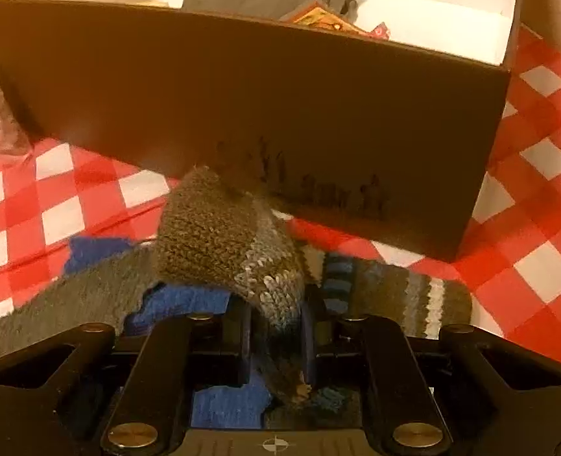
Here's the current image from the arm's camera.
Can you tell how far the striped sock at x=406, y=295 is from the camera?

roughly 19.9 centimeters

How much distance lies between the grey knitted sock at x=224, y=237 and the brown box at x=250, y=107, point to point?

roughly 9.0 centimeters

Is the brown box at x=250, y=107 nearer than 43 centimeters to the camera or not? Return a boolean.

true

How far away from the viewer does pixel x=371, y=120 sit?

roughly 17.3 centimeters

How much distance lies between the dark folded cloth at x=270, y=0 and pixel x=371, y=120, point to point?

roughly 23.0 centimeters

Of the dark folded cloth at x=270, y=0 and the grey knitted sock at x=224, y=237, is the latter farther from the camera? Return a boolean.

false

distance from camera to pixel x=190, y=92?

roughly 20.4 centimeters

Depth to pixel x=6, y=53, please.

roughly 24.6 centimeters

